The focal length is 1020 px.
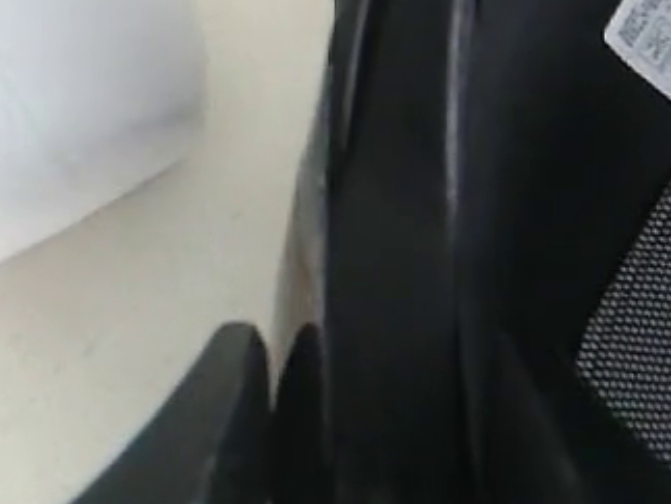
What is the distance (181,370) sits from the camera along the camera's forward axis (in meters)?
0.232

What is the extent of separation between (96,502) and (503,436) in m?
0.038

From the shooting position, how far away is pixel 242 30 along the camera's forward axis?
250mm

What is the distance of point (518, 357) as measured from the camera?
0.346 ft

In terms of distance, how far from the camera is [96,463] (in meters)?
0.224

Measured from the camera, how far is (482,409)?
4.07 inches

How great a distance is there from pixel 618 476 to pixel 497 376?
22mm

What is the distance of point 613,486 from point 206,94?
0.585ft

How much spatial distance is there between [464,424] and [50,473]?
143mm

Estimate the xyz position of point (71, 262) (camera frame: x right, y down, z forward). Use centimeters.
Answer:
(-5.8, 0.2, 23.2)

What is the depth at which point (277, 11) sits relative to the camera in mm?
253

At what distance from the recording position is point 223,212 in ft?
0.792

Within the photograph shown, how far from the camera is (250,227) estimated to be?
0.793ft

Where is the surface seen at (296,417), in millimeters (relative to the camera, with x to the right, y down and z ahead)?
(-4, 17, 108)

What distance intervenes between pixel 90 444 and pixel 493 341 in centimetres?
13.6

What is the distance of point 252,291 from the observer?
239mm

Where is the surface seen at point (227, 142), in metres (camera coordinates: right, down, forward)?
(-0.026, -0.026, 0.245)
